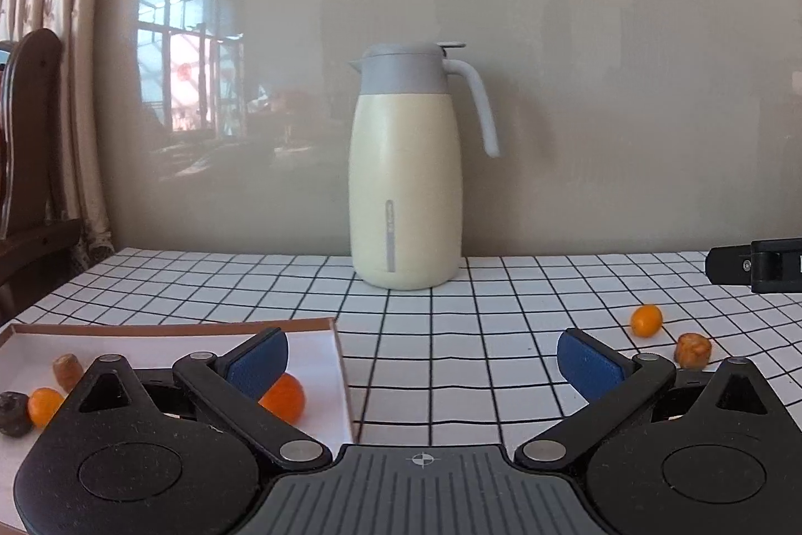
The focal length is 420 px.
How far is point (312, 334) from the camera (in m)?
0.31
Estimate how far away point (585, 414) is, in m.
0.07
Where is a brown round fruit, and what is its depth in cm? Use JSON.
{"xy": [693, 347], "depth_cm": 29.0}
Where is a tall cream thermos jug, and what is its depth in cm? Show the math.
Position in the image: (406, 189)
Endpoints: (424, 43), (424, 288)
Span in the image = 288 - 43 = 245 px
Real span: about 26.5 cm
Depth = focal length * real span / span in the image = 420 * 26.5 / 245 = 45.4 cm
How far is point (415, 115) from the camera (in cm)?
41.8
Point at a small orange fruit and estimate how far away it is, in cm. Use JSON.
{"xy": [286, 400], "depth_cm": 24.1}
